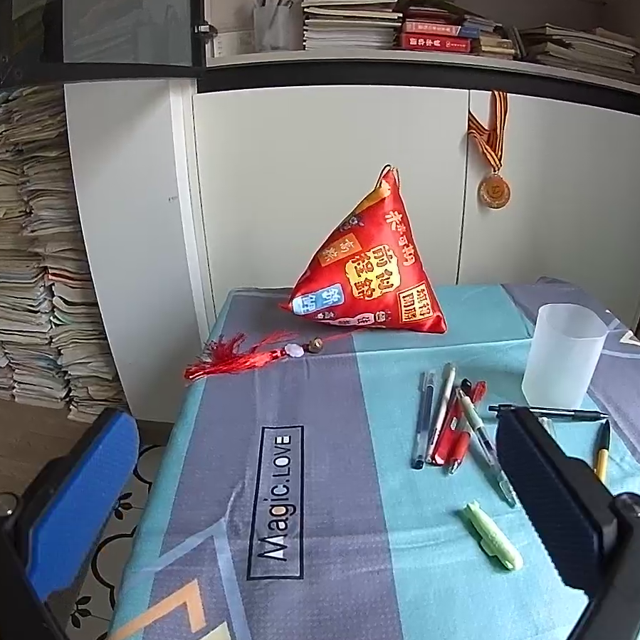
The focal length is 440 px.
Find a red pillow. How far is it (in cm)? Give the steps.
Position in the image: (365, 277)
Opposite edges: (294, 288), (416, 248)
Span in the image = sqrt((416 - 294)^2 + (288 - 248)^2) = 128 px
Actual span: about 15.3 cm
Distance = focal length * actual span / span in the image = 440 * 15.3 / 128 = 52.6 cm
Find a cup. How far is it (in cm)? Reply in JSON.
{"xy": [567, 341], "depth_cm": 35.9}
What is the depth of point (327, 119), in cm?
75.5
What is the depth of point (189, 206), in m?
0.803
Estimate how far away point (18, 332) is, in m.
1.023
